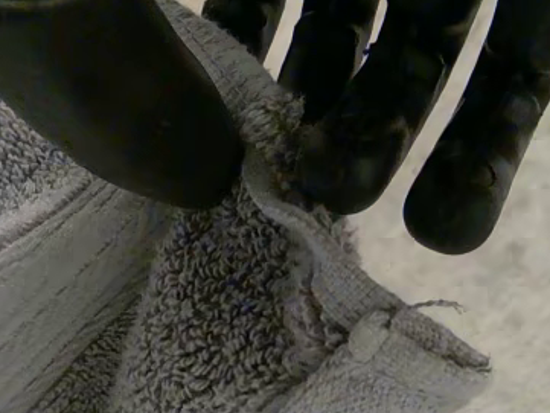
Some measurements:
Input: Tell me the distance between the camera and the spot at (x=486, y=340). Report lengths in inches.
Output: 23.0 inches
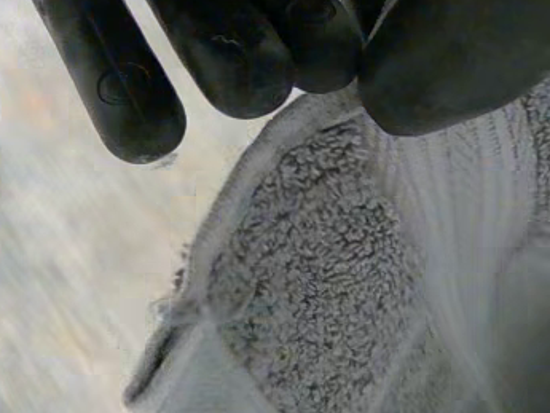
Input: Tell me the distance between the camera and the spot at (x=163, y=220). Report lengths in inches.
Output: 21.9 inches
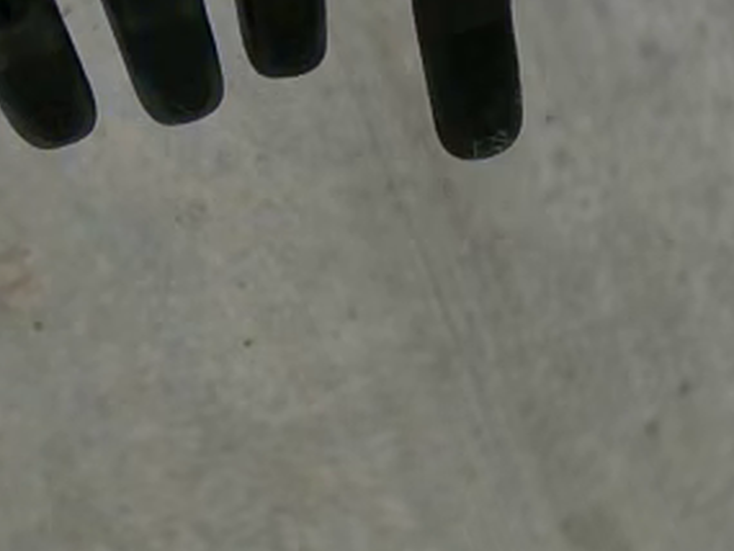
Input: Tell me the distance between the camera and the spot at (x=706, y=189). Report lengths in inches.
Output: 28.2 inches
